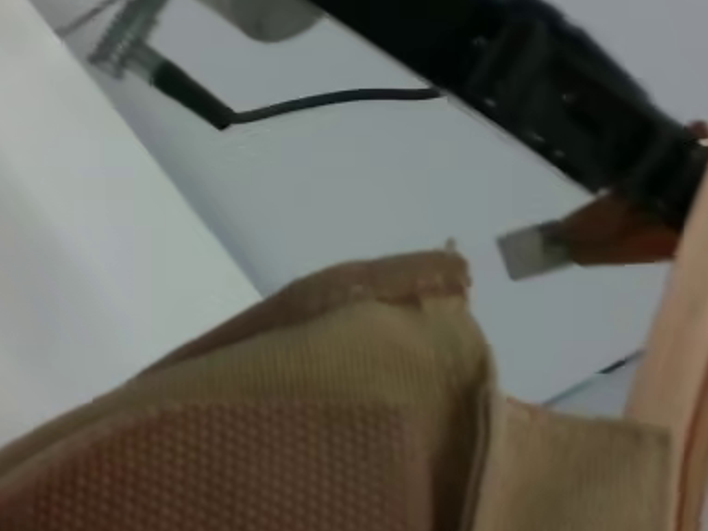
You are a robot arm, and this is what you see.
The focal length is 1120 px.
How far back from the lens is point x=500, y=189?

~74.7 cm

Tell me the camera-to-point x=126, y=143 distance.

~68.5 cm

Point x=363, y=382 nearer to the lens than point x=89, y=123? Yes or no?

Yes

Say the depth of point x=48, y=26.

~67.5 cm

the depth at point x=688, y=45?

~70.0 cm

